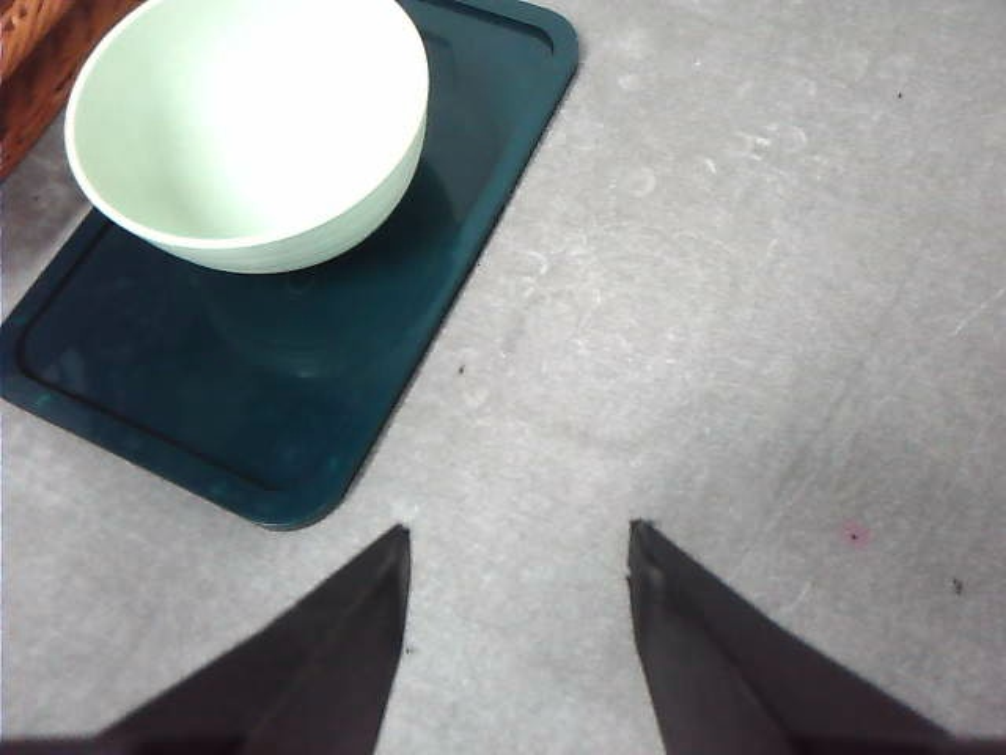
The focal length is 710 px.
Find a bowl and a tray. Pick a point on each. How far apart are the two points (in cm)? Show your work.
Bowl: pixel (245, 134), depth ≈ 30.9 cm
Tray: pixel (253, 389), depth ≈ 28.4 cm
Offset in the image plane ≈ 11.1 cm
Depth offset = 30.9 - 28.4 = 2.5 cm
Straight-line distance = sqrt(offset in the image plane^2 + depth offset^2) = sqrt(11.1^2 + 2.5^2) = 11.4 cm
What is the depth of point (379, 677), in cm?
10.3
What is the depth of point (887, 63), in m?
0.337
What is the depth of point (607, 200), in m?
0.315
